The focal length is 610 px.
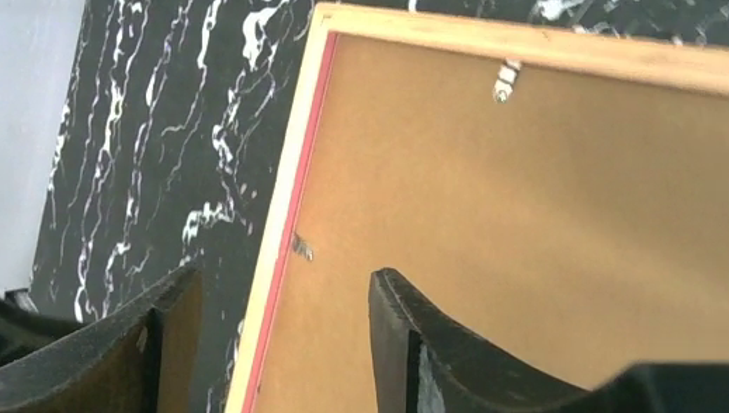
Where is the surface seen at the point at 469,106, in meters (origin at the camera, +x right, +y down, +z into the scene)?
(0.050, -0.048, 0.299)

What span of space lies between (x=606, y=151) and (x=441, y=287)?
9.9 centimetres

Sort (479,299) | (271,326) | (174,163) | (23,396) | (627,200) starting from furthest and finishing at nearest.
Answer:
(174,163)
(271,326)
(479,299)
(627,200)
(23,396)

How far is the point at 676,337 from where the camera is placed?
24.4 cm

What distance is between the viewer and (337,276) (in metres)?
0.349

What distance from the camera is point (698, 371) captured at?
36 mm

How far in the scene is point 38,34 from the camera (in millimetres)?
566

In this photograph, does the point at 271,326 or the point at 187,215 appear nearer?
the point at 271,326

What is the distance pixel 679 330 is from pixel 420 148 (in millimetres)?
141

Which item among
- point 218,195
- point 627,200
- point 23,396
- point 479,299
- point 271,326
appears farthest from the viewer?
point 218,195

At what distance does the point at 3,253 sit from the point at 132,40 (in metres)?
0.302

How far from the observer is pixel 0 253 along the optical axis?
2.068 feet

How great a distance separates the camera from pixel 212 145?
437 millimetres

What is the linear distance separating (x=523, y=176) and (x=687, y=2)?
9.3cm

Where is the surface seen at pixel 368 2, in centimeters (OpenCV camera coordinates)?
(0.2, -11.7, 35.0)

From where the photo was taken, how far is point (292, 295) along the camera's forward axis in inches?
14.62

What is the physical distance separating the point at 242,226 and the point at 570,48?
0.242 m

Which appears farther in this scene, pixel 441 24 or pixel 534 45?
pixel 441 24

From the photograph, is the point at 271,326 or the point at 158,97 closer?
the point at 271,326

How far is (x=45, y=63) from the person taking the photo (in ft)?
1.911

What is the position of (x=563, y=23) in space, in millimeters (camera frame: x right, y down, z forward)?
(89, -82, 280)

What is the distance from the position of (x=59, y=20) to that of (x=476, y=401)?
63.1 cm

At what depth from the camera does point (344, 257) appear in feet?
1.135
